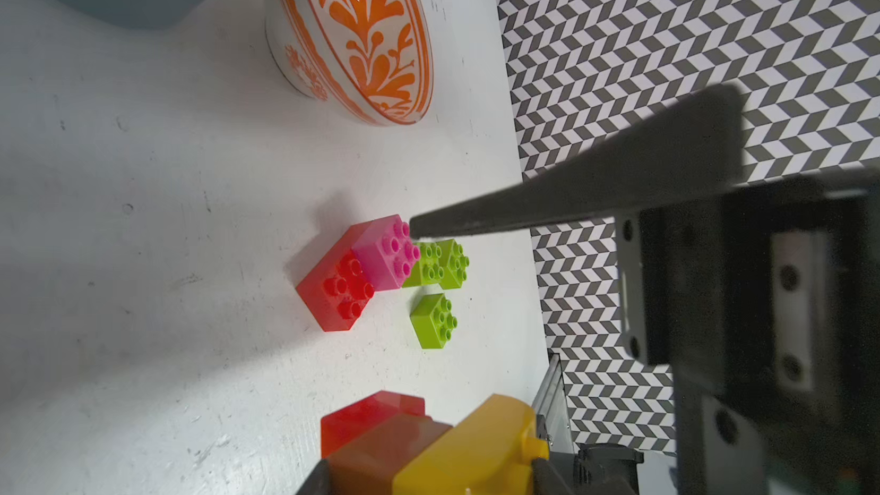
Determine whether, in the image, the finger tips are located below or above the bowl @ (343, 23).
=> below
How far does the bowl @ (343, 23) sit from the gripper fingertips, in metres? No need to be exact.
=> approx 0.24 metres
